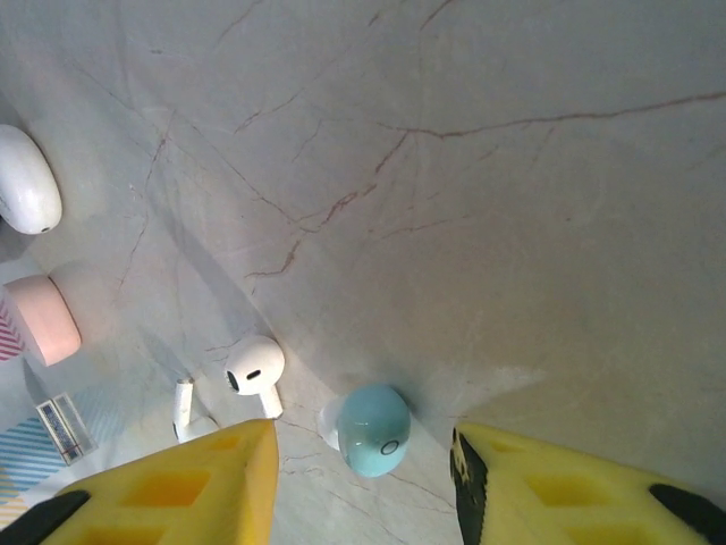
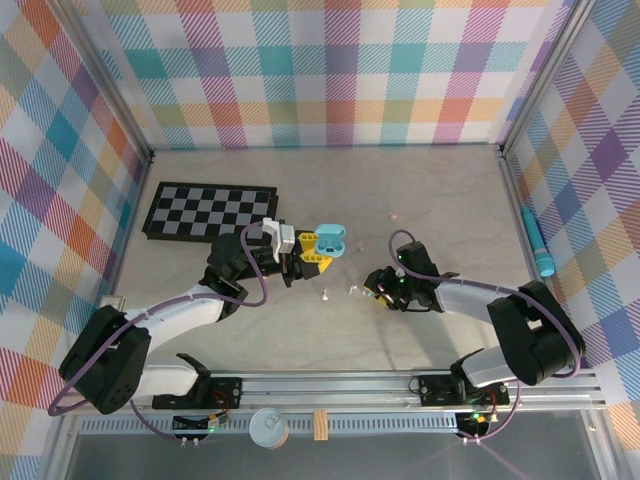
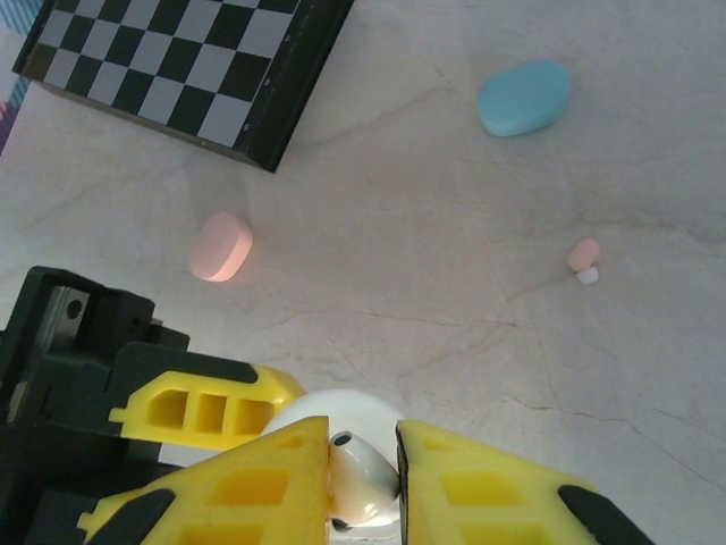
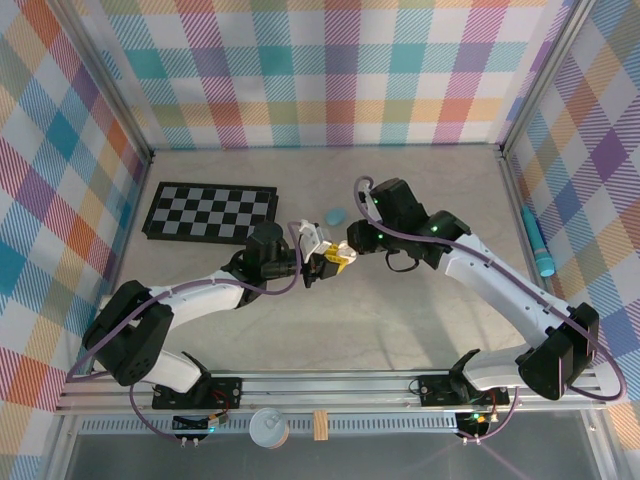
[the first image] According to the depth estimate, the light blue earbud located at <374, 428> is nine centimetres from the camera.
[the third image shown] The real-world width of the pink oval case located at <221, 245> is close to four centimetres.
